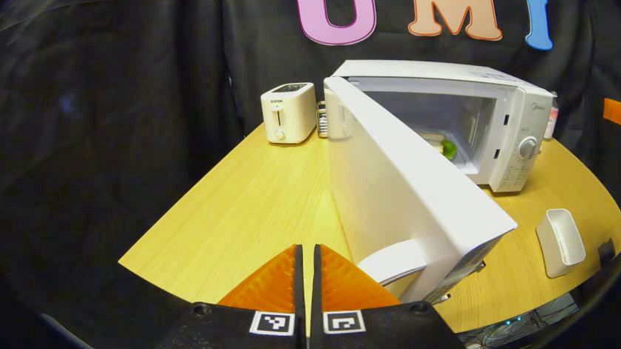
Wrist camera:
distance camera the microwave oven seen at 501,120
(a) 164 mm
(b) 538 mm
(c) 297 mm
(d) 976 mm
(c) 297 mm
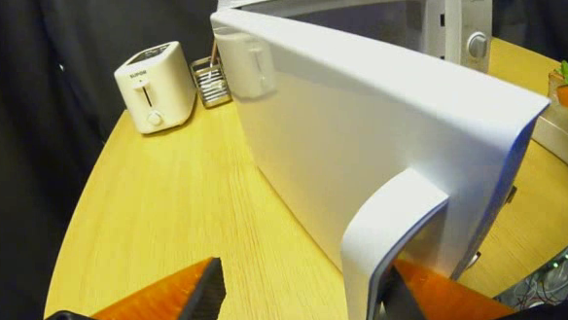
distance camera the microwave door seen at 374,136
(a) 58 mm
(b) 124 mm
(b) 124 mm
